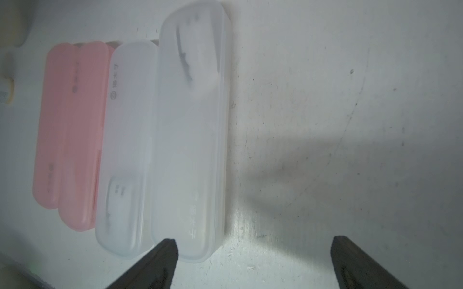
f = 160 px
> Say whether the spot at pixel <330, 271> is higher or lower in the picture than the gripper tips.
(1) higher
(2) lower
2
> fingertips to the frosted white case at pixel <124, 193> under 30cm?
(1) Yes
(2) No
1
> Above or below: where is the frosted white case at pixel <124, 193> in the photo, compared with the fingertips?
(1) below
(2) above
2
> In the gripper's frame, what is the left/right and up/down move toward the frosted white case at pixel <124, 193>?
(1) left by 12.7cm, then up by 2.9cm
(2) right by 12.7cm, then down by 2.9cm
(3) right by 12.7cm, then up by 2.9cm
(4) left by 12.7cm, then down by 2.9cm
4
